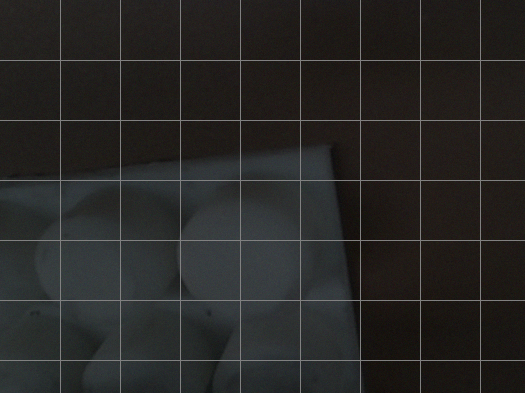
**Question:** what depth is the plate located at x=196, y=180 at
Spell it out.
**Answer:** thirteen centimetres

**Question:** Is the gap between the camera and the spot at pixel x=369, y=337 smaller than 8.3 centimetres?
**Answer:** no

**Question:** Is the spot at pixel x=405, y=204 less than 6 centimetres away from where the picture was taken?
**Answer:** no

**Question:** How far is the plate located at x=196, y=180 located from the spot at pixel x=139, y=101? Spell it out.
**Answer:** two centimetres

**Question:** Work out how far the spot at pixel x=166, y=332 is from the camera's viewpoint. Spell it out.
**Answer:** thirteen centimetres

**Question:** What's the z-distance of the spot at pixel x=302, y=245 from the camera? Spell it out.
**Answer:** eleven centimetres

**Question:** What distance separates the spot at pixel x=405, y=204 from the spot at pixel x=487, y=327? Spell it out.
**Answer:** four centimetres

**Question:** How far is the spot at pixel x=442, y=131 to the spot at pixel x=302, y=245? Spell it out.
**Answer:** four centimetres

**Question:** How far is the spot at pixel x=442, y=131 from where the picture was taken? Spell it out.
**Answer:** twelve centimetres

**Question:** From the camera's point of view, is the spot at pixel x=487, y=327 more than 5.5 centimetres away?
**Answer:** yes

